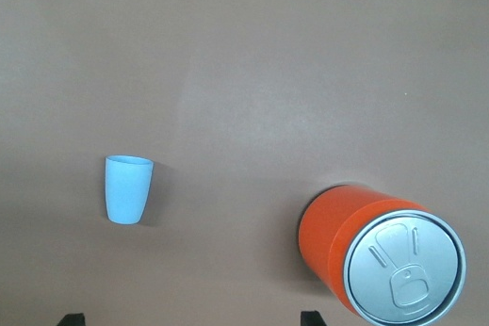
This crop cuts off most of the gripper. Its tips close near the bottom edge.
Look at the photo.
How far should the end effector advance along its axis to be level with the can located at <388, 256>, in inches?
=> 12.0
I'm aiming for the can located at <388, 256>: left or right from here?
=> right
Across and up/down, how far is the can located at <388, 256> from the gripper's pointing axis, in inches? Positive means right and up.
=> +9.4, -2.8
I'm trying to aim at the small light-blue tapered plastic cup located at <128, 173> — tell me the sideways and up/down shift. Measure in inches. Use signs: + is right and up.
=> -5.0, +1.1
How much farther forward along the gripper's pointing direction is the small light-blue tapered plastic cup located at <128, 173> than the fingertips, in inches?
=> 16.8
